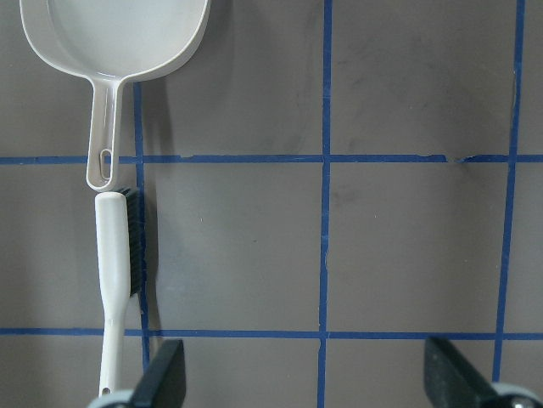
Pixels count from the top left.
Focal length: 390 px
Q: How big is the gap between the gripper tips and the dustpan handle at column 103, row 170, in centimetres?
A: 40.1 cm
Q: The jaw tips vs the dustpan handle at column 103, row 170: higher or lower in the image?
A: lower
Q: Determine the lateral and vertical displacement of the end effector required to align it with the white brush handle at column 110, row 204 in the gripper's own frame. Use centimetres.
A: 20.6 cm left, 2.9 cm up
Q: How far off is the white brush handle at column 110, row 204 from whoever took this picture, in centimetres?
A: 46.6 cm
